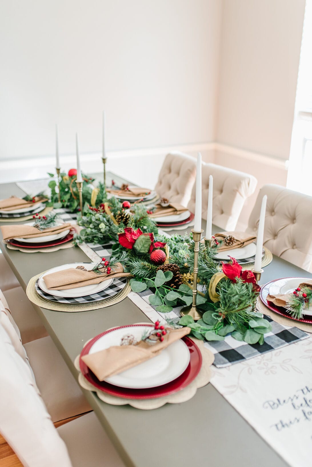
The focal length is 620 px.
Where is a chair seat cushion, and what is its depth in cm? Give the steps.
Location: (55, 380)
Edge pixels: (35, 341), (73, 415)
Apparent size = √((73 - 35)² + (415 - 341)²) = 83 px
Real size ≈ 29.6 cm
Distance from the camera = focal length · real size / apparent size = 620 · 29.6 / 83 = 221.1 cm
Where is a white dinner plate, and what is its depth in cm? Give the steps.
Location: (148, 368)
Edge pixels: (90, 348), (184, 370)
Apparent size = √((184 - 90)² + (370 - 348)²) = 97 px
Real size ≈ 26.4 cm
Distance from the camera = focal length · real size / apparent size = 620 · 26.4 / 97 = 168.7 cm
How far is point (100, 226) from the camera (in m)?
2.605
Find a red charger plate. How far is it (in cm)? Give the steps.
Location: (148, 391)
Edge pixels: (83, 373), (198, 372)
Apparent size = √((198 - 83)² + (373 - 372)²) = 115 px
Real size ≈ 31.1 cm
Distance from the camera = focal length · real size / apparent size = 620 · 31.1 / 115 = 167.7 cm
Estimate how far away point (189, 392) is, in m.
1.641
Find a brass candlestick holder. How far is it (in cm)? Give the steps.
Location: (193, 307)
Edge pixels: (193, 318), (198, 231)
Apparent size = √((198 - 193)² + (318 - 231)²) = 87 px
Real size ≈ 27.2 cm
Distance from the camera = focal length · real size / apparent size = 620 · 27.2 / 87 = 193.8 cm
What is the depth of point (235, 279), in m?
1.915
